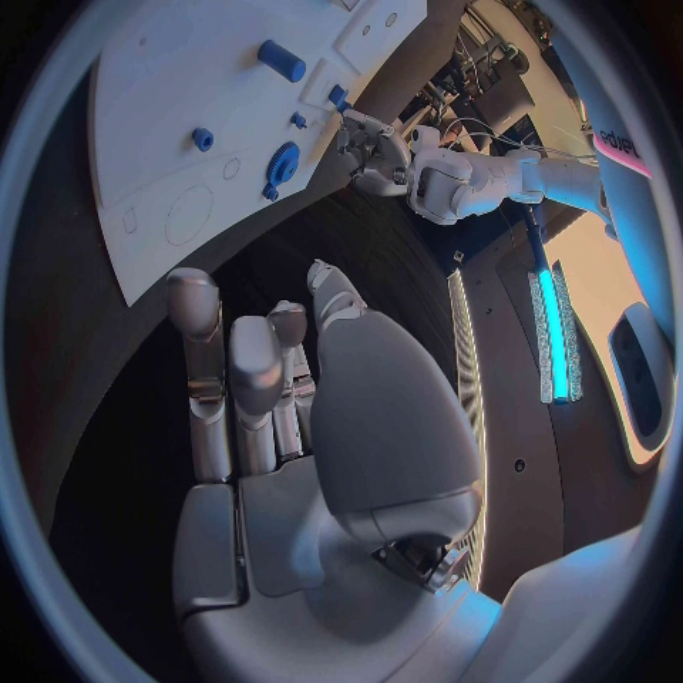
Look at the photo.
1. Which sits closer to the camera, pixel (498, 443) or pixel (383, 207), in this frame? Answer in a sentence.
Pixel (498, 443) is in front.
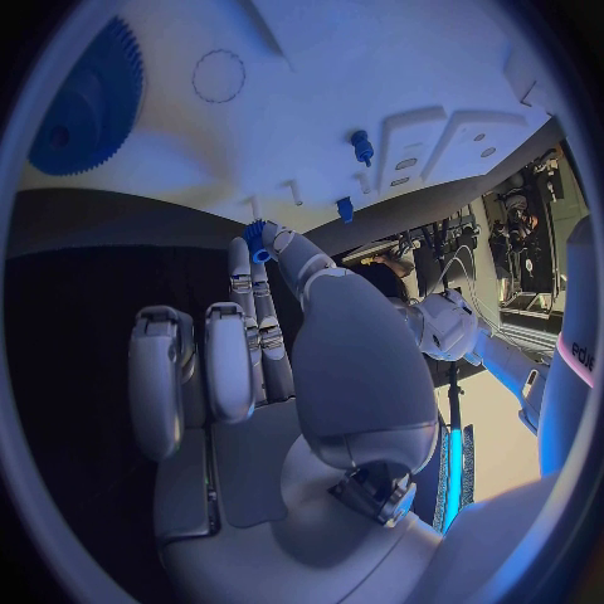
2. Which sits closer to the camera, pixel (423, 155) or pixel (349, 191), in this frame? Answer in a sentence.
Pixel (423, 155) is in front.
